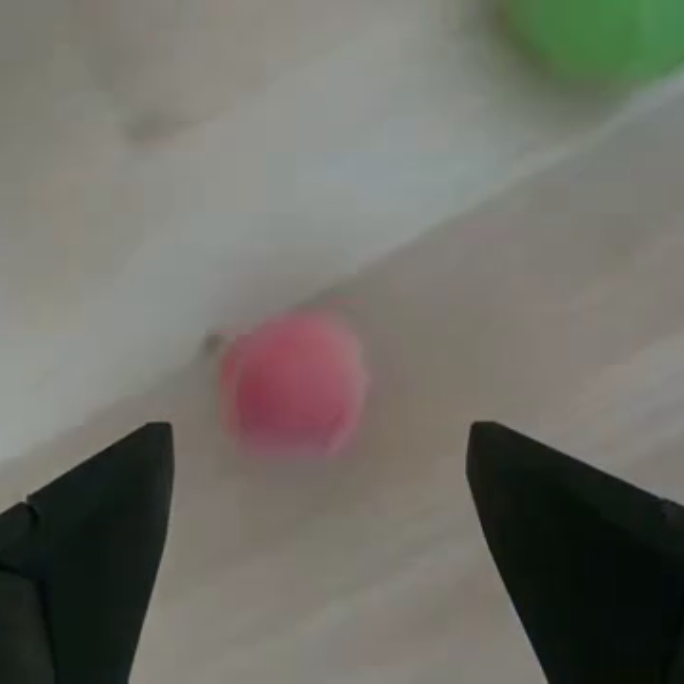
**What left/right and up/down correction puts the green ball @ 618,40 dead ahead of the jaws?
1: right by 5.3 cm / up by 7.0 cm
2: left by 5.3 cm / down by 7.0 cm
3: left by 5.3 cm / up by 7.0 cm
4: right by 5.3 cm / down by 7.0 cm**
1

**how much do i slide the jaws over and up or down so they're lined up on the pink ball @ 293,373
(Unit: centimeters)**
left by 0.5 cm / up by 0.2 cm

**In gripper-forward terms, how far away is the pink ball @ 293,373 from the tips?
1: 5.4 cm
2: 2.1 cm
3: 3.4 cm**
3

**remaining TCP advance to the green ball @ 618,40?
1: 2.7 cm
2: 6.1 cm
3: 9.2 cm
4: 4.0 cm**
1

